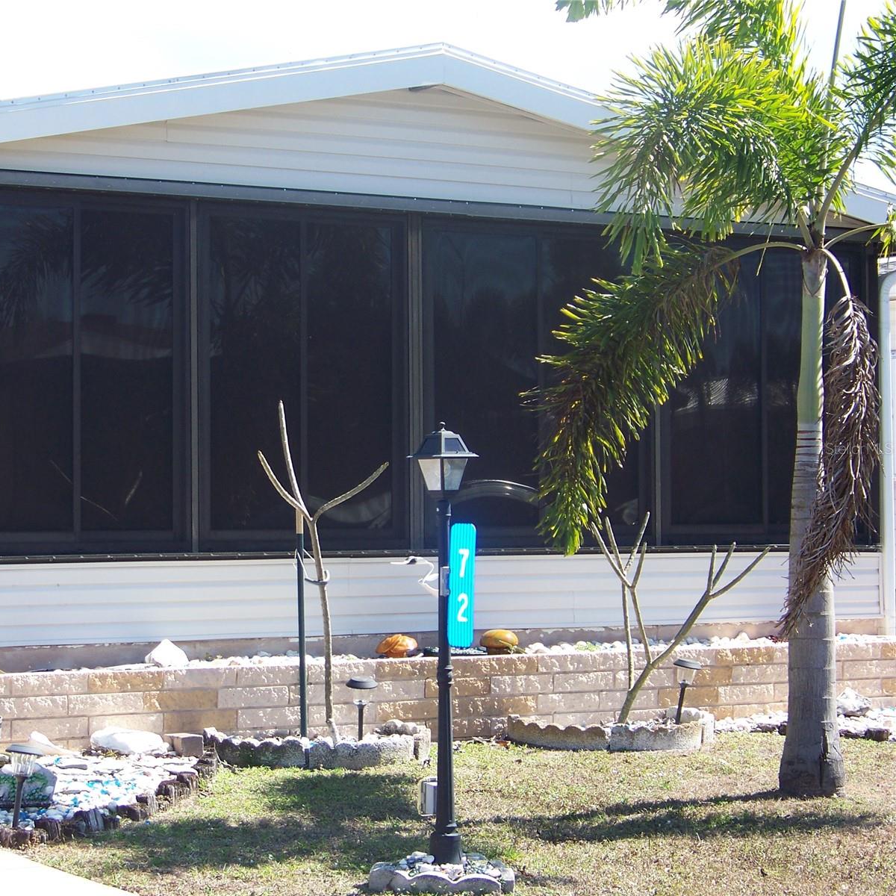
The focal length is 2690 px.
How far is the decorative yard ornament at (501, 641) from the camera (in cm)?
1440.0
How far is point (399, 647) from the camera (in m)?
14.032
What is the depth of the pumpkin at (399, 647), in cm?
1410.0
